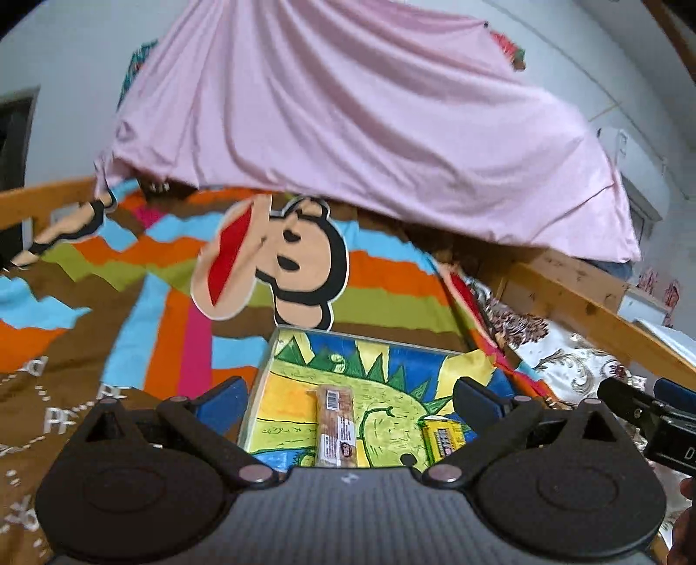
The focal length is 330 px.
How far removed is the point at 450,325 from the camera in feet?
1.910

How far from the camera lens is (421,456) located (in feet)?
1.108

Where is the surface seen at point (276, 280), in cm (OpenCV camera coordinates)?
(-12.7, -3.7, 53.2)

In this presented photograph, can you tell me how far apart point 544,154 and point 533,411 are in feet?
2.752

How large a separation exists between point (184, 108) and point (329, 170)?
0.440 metres

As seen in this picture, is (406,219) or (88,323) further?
(406,219)

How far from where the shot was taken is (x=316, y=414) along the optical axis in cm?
37.0

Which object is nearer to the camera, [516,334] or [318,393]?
[318,393]

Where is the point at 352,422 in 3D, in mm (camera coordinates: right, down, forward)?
(1, 129, 332)

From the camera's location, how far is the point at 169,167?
0.651 m

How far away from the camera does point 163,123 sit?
0.612 metres

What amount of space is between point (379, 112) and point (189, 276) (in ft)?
1.871

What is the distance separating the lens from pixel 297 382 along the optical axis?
414 millimetres

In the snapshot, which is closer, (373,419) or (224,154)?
(373,419)

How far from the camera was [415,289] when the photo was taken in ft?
2.040

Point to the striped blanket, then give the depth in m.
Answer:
(165, 348), 0.339 m

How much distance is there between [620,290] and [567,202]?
299 mm

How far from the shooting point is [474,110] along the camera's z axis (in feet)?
2.172
